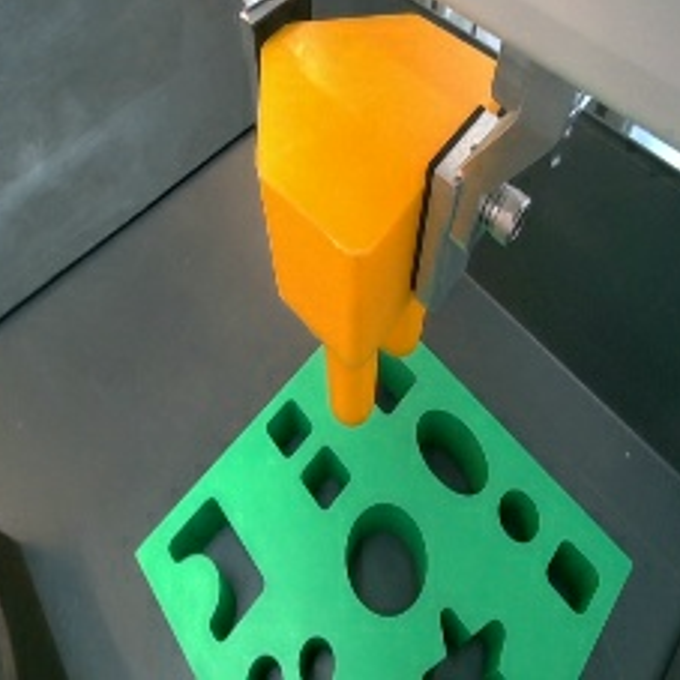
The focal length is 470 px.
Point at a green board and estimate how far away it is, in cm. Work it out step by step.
Pixel: (414, 534)
Edges: (172, 513), (585, 513)
Size in pixels = 585 - 172 = 413 px
Real size ≈ 28.0 cm
Depth = focal length · real size / size in pixels = 470 · 28.0 / 413 = 31.9 cm
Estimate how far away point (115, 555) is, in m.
0.358
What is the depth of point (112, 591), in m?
0.347
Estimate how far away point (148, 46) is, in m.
0.511
